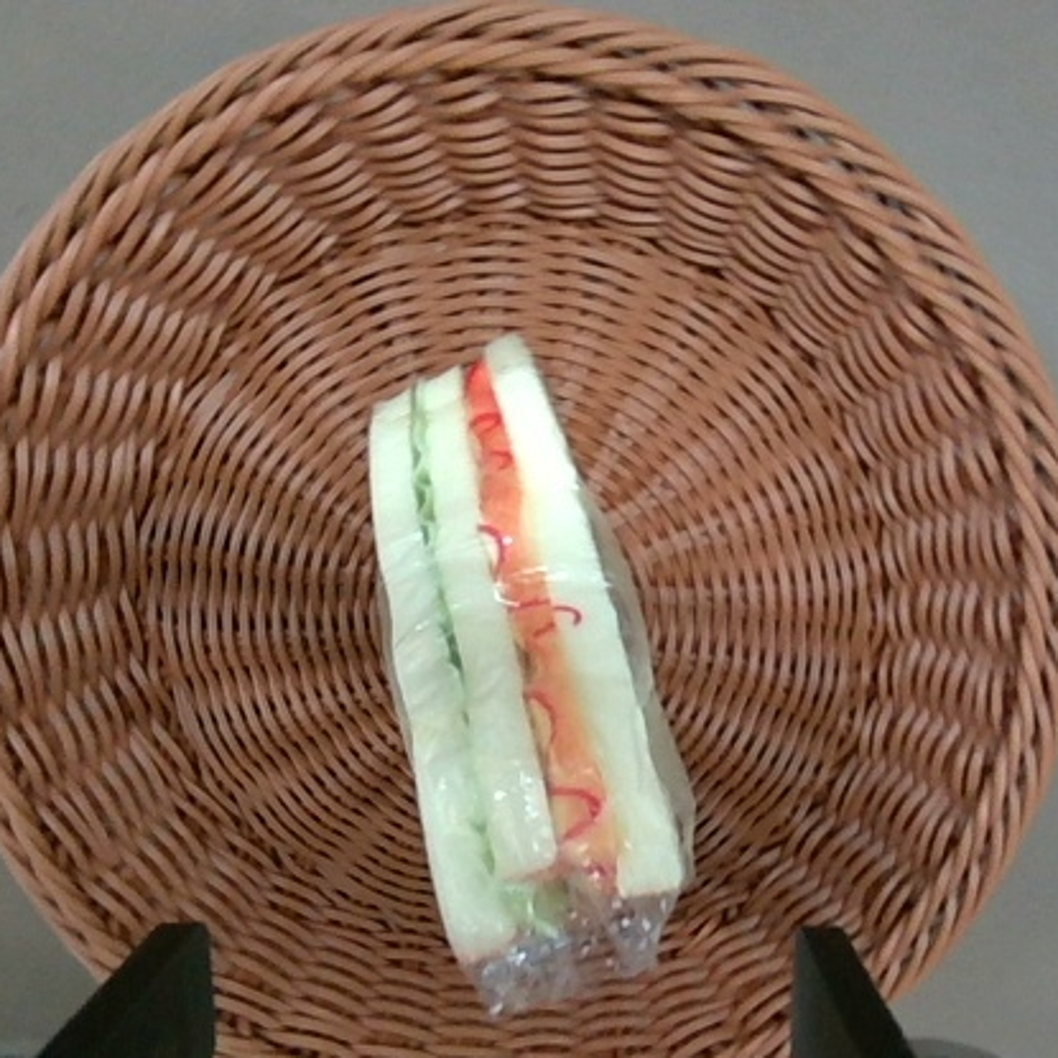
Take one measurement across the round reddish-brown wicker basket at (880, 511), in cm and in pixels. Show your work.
Physical size ≈ 28.9 cm
Opposite edges: (28, 894), (972, 251)
Size in the image = √((972 - 28)² + (894 - 251)²) = 1142 px
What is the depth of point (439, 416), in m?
0.245
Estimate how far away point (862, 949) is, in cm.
26.8
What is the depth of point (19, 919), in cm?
32.2
